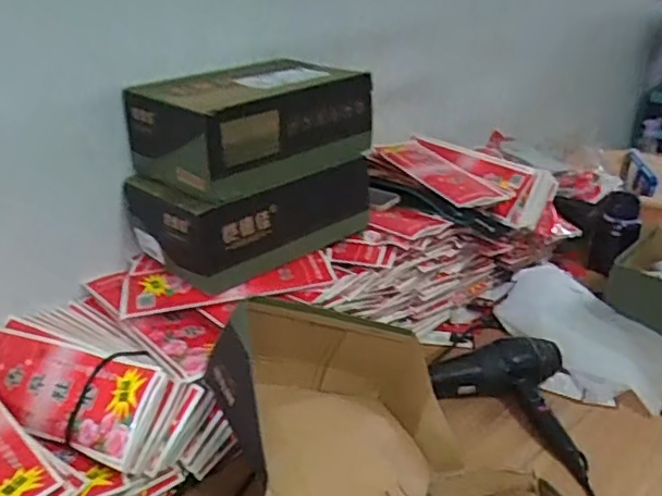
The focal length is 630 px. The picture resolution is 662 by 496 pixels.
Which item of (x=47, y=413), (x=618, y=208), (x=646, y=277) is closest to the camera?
(x=47, y=413)

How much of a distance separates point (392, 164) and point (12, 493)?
84.5 centimetres

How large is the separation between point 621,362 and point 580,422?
0.171 metres

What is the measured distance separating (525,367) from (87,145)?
2.522 ft

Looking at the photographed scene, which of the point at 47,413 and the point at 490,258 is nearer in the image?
the point at 47,413

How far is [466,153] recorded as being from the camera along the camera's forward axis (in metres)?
1.323

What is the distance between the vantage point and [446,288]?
1160mm

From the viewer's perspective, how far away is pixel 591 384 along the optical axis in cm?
104.2

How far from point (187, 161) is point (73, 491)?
0.422 m

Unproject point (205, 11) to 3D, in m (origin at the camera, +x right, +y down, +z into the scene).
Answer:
(-0.234, -0.440, 1.164)

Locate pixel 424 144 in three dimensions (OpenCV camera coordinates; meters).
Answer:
(0.199, -0.222, 1.337)

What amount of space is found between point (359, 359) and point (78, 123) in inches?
21.83

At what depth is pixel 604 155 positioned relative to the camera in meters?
1.737

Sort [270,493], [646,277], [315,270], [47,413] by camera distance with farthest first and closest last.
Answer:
[646,277], [315,270], [47,413], [270,493]

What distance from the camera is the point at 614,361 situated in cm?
107.0

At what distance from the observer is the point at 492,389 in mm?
1008

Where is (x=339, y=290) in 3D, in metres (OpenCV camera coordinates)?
(0.012, 0.064, 0.926)

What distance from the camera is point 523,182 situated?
124.6 cm

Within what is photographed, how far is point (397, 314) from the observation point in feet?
3.552

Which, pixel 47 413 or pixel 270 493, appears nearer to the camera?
pixel 270 493

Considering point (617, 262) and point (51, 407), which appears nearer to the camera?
point (51, 407)

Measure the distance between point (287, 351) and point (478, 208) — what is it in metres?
0.473

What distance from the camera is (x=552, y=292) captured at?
121.1 cm
